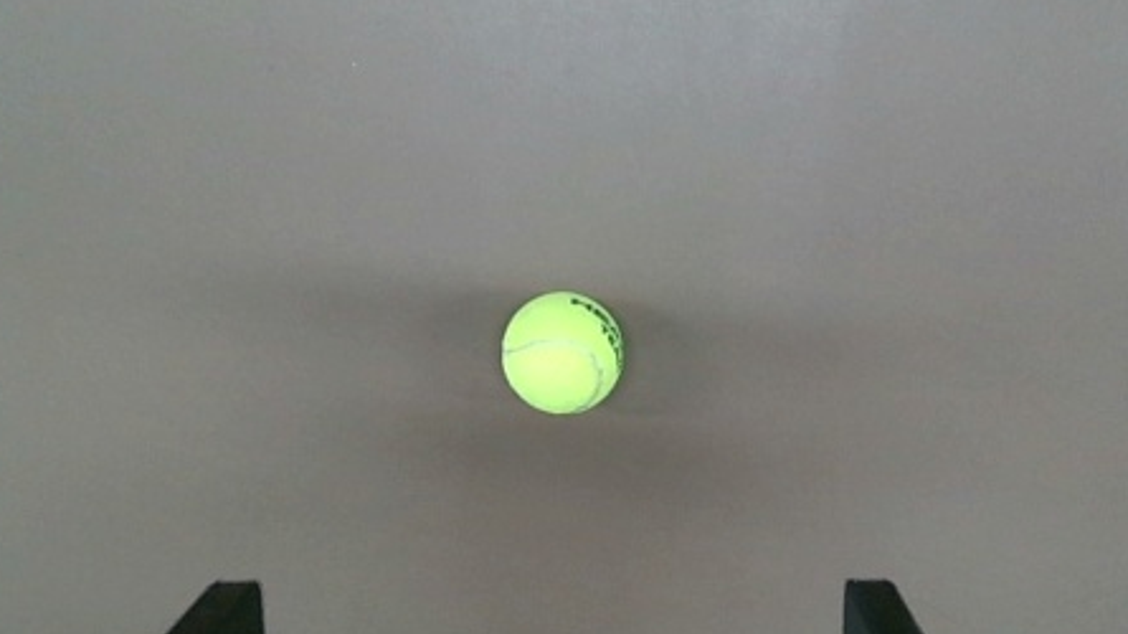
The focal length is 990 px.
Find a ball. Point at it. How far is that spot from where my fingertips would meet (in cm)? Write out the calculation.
Where the fingertips would meet: at (557, 600), depth ≈ 16.4 cm
Ball: at (564, 338), depth ≈ 49.8 cm
Ahead = object depth − fingertip depth = 49.8 − 16.4 = 33.4 cm
Right of the fingertips ≈ -1.7 cm
Down from the fingertips ≈ -0.7 cm
Straight-line distance = √(ahead² + right² + down²) = √(33.4² + (-1.7)² + (-0.7)²) = 33.5 cm
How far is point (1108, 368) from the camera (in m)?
0.570
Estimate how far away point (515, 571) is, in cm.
59.3
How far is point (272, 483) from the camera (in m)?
0.584
